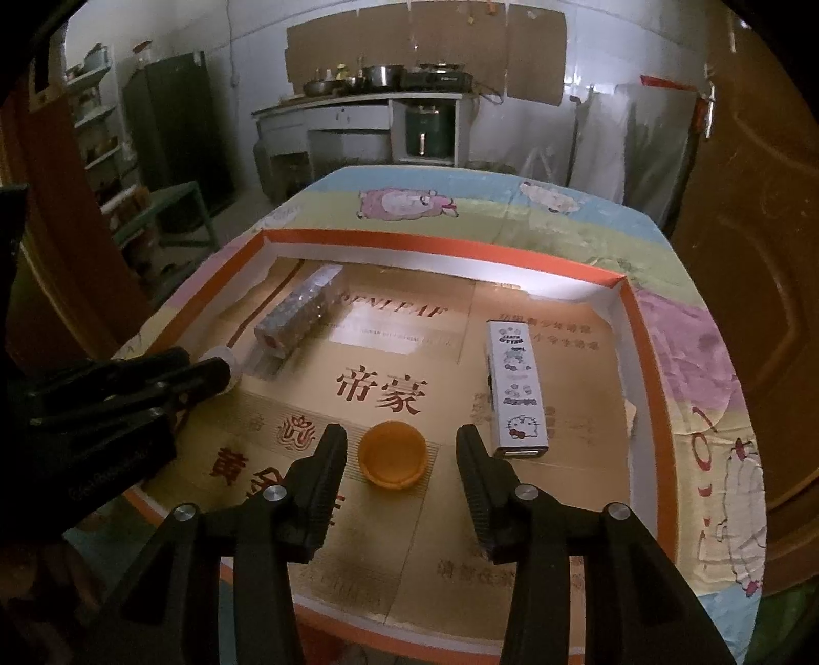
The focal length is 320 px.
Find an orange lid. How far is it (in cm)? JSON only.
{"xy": [390, 448], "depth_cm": 13.6}
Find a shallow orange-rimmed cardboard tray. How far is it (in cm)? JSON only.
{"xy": [399, 578], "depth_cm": 10.7}
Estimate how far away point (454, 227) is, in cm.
29.7
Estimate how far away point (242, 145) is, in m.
1.948
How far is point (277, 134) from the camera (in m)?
1.433
